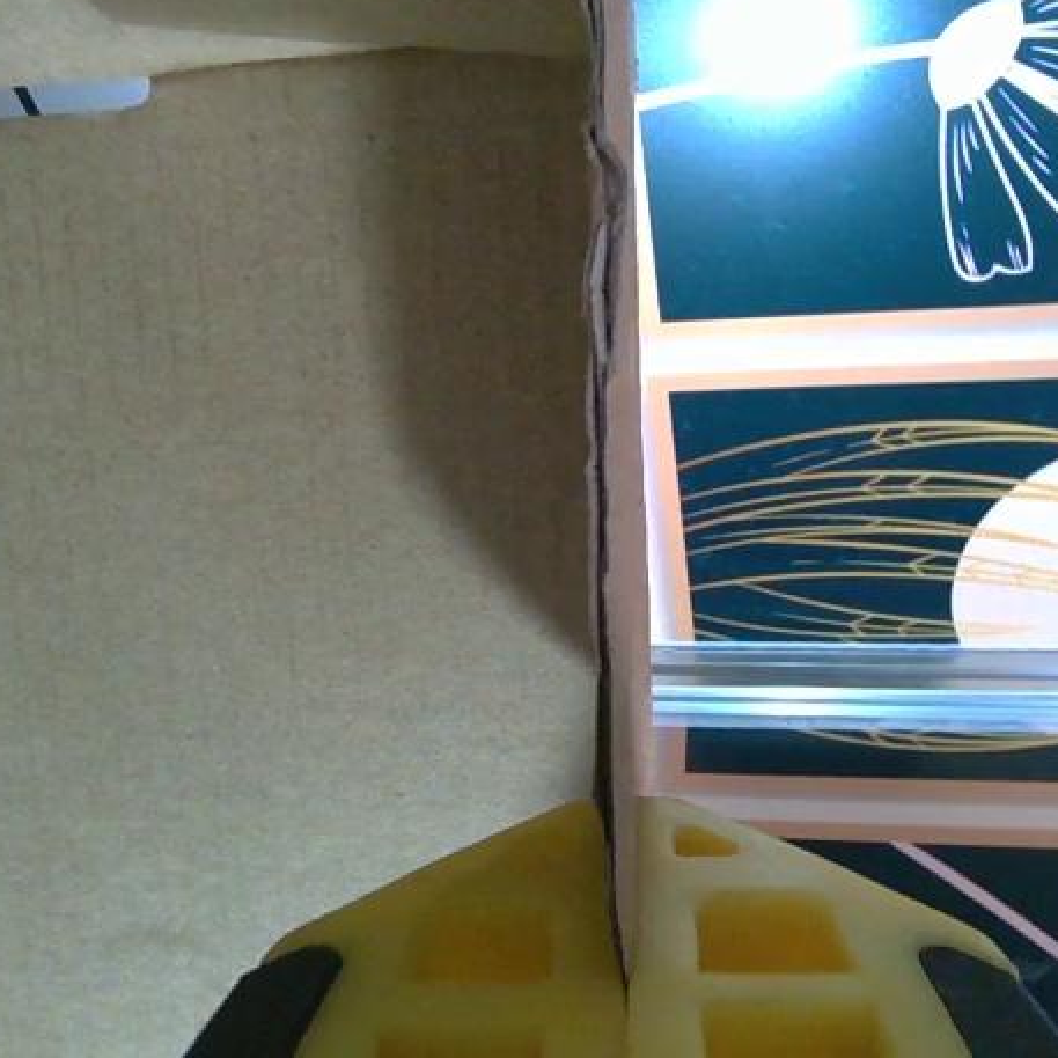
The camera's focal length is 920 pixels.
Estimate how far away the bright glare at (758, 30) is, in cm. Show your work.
Real span ≈ 6.3 cm
Opposite edges: (698, 30), (857, 30)
Apparent span = 857 - 698 = 159 px
Depth = focal length × real span / apparent span = 920 × 6.3 / 159 = 36.5 cm
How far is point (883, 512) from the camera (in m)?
0.529
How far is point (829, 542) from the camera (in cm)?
55.0
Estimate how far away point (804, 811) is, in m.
0.573
